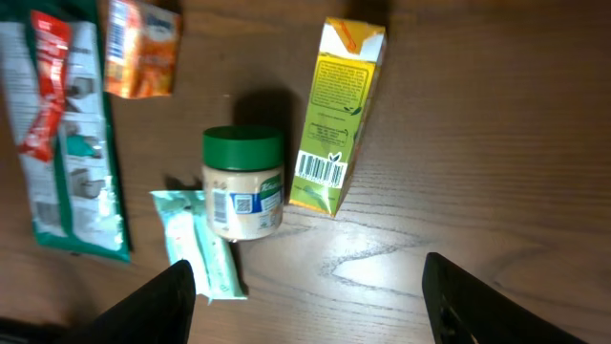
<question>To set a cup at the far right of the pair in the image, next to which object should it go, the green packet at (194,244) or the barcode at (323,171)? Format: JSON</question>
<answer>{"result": "the barcode"}</answer>
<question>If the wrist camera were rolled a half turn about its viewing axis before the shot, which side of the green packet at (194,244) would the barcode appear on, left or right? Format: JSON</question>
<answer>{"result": "left"}</answer>
